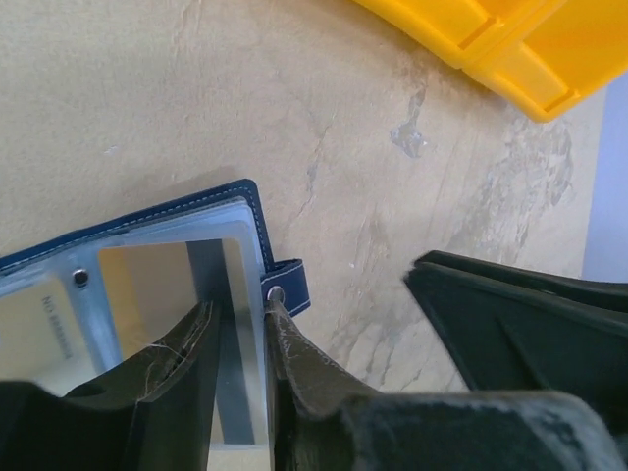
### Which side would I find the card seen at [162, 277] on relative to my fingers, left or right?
Left

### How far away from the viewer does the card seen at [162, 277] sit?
0.165 meters

